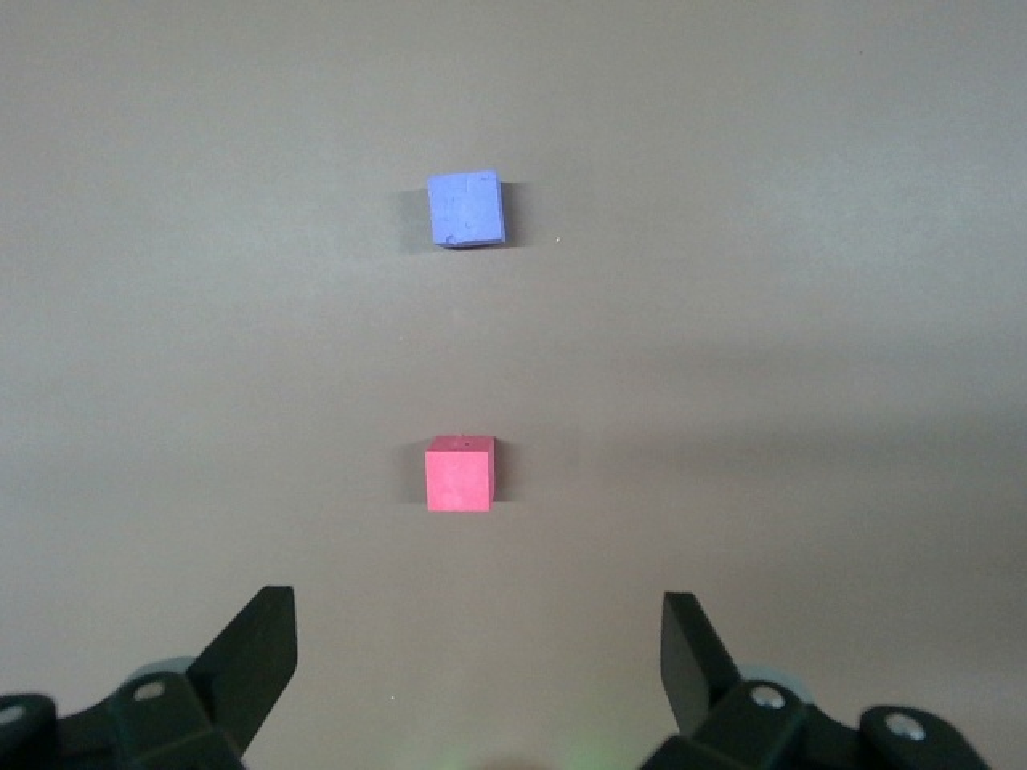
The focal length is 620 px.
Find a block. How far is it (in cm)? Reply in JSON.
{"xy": [466, 201], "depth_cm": 54.4}
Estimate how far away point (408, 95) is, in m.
0.585
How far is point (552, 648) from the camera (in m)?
0.677
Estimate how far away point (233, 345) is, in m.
0.633
